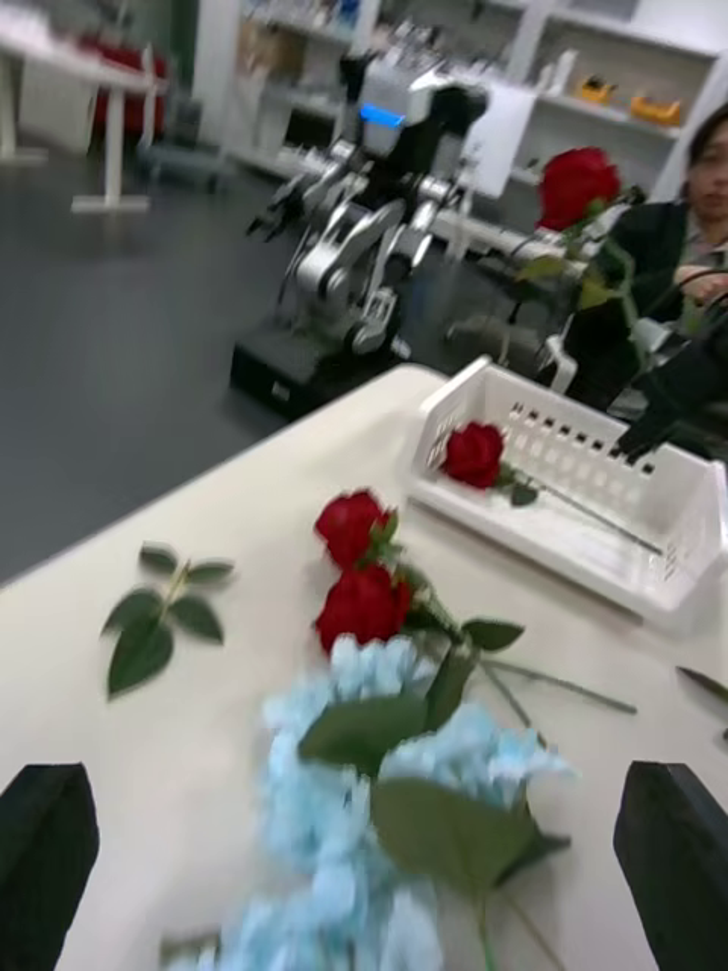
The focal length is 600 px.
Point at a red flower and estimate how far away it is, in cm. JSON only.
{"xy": [476, 452], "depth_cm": 75.1}
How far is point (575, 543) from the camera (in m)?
0.749
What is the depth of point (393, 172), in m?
2.043
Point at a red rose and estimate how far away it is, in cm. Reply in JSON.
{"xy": [367, 604], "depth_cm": 48.9}
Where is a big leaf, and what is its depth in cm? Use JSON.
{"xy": [363, 736], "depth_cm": 36.3}
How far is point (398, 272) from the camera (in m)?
1.956
